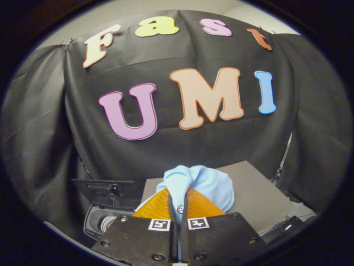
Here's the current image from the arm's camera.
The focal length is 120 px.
When the spot at pixel (104,82) and the spot at pixel (254,159) are compared by distance to the camera, the closer is the spot at pixel (104,82).
The spot at pixel (118,70) sits 44.5 centimeters from the camera.
Looking through the camera, the spot at pixel (139,62) is about 44.2 centimeters away.
